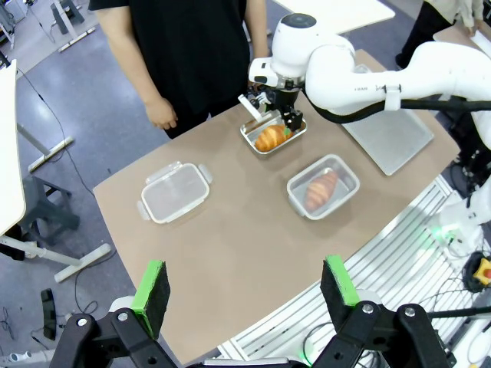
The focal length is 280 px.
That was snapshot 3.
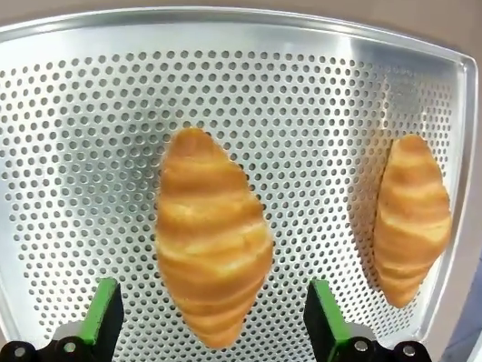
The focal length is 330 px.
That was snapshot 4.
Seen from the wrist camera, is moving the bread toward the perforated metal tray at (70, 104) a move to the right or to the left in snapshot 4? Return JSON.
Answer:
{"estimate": "left"}
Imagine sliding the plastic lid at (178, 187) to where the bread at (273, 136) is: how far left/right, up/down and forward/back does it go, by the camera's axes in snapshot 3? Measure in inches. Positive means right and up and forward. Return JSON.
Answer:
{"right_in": 10.9, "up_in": 6.0, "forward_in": 0.5}
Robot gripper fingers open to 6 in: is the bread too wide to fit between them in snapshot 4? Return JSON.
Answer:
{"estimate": false}
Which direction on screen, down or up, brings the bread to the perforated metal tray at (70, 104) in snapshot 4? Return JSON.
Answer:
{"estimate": "up"}
